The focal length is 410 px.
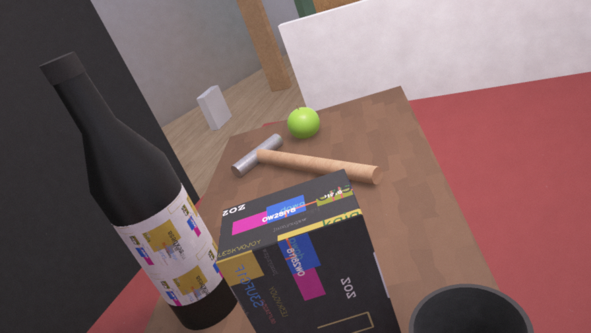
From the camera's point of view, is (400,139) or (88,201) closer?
(400,139)

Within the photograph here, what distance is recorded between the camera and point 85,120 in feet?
1.159

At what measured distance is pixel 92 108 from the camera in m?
0.352

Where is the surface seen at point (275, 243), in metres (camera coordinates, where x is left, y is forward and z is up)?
(0.013, 0.267, -0.050)

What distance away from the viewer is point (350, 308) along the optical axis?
29.9 centimetres

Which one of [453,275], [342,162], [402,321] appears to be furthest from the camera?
[342,162]

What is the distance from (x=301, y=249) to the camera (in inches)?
10.66

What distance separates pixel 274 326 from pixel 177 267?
0.483 feet

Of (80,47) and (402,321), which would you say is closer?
(402,321)

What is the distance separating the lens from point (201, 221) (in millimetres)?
434

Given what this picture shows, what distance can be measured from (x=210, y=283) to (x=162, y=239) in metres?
0.077

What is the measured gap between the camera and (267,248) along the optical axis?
0.879 feet

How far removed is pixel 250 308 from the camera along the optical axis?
0.956 feet

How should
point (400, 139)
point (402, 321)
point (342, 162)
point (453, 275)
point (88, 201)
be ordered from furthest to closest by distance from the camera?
point (88, 201)
point (400, 139)
point (342, 162)
point (453, 275)
point (402, 321)

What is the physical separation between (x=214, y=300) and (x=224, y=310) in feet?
0.065

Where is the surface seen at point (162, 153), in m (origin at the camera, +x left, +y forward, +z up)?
(0.129, 0.399, 0.012)

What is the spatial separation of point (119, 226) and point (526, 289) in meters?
0.371

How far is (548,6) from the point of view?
31.77 inches

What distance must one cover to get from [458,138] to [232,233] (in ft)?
1.397

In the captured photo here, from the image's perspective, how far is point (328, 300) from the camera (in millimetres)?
294

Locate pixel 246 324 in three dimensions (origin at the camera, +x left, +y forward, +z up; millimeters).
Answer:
(52, 434, -166)

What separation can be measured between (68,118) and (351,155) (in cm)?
58.7

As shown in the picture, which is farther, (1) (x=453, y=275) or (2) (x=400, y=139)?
(2) (x=400, y=139)
